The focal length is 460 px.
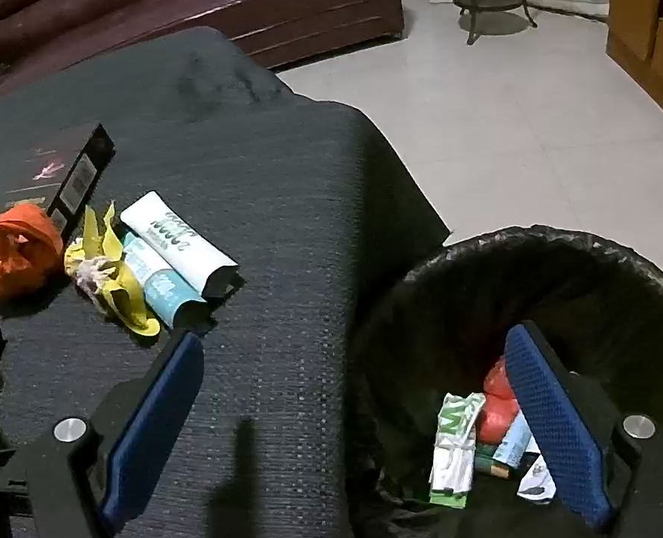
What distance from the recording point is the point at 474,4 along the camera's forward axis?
1446mm

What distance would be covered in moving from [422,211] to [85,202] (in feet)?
0.703

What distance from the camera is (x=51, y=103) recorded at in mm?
417

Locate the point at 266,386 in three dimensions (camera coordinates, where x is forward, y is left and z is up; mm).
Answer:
(148, 21, -39)

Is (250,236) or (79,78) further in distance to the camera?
(79,78)

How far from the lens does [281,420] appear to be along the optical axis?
13.9 centimetres

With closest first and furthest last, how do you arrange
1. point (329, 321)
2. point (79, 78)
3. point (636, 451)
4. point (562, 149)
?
point (636, 451) → point (329, 321) → point (79, 78) → point (562, 149)

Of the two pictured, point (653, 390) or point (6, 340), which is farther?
point (653, 390)

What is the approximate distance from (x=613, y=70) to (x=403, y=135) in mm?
807

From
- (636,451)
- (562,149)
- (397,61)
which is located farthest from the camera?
(397,61)

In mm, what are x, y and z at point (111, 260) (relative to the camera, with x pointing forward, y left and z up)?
(179, 92, 2)

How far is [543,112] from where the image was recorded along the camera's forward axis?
1.165m

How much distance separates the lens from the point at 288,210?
7.92 inches

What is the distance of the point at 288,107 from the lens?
0.263 metres

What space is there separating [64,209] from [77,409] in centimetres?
11.9

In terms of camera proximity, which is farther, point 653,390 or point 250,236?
point 653,390

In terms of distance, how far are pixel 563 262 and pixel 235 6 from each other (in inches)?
58.60

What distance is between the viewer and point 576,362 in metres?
0.324

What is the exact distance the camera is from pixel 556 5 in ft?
5.017

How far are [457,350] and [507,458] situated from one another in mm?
92

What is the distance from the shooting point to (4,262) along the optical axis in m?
0.179

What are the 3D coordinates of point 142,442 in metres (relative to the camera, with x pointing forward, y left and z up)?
(0.079, 0.036, -0.034)

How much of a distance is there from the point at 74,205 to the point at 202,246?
0.363 ft
